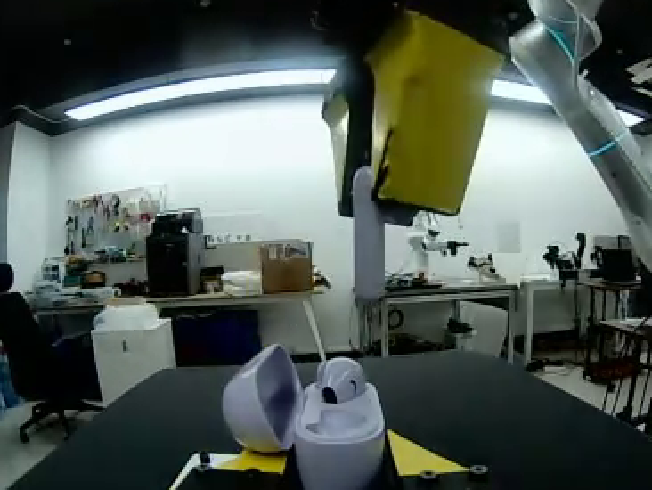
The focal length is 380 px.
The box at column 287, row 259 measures 1 foot across.
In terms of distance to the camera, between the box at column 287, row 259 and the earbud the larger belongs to the box.
